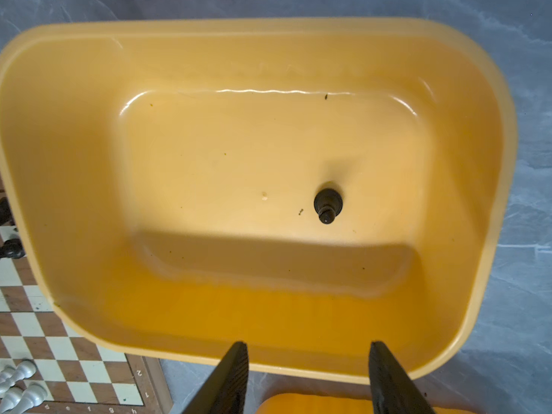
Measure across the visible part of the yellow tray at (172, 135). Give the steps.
True span ≈ 16.2 cm
Opposite edges: (251, 20), (253, 368)
Apparent span = √((253 - 251)² + (368 - 20)²) = 348 px
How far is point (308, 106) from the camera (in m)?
0.16
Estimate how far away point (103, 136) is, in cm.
17.4
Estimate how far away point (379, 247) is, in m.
0.18
